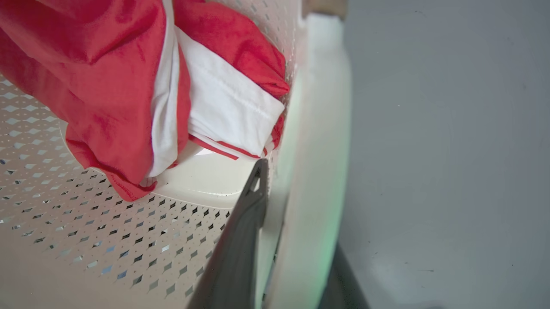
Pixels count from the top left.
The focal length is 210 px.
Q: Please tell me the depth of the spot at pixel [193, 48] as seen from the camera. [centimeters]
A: 21.1
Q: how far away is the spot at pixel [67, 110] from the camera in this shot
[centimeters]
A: 23.4
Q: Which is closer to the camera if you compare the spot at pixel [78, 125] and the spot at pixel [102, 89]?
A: spot at pixel [102, 89]
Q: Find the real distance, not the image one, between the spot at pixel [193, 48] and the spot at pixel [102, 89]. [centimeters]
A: 9.5
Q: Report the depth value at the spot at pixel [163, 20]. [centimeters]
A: 17.7
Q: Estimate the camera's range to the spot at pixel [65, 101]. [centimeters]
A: 23.3
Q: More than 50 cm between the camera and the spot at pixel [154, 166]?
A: Nope
